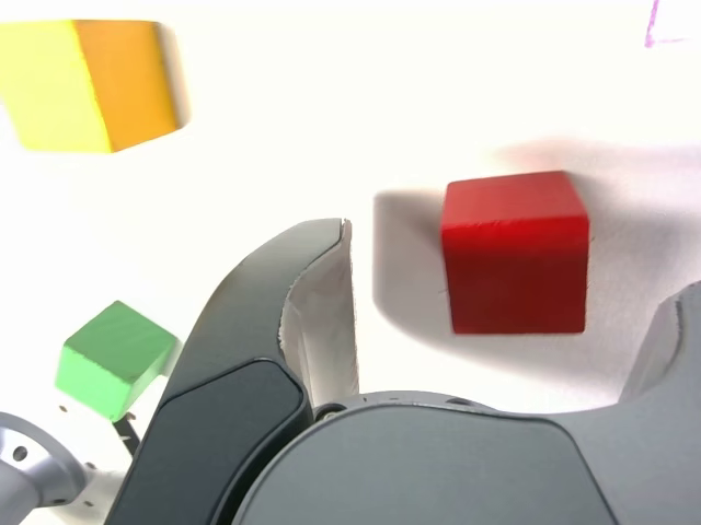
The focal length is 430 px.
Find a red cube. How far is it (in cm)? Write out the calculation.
Pixel: (516, 266)
Edges: (443, 253), (588, 253)
Size in pixels = 588 − 443 = 145 px
True size ≈ 3.9 cm
Depth = focal length × true size ÷ size in pixels = 430 × 3.9 ÷ 145 = 11.6 cm
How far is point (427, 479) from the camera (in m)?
0.05
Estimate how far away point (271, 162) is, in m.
0.17
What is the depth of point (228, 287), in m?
0.09
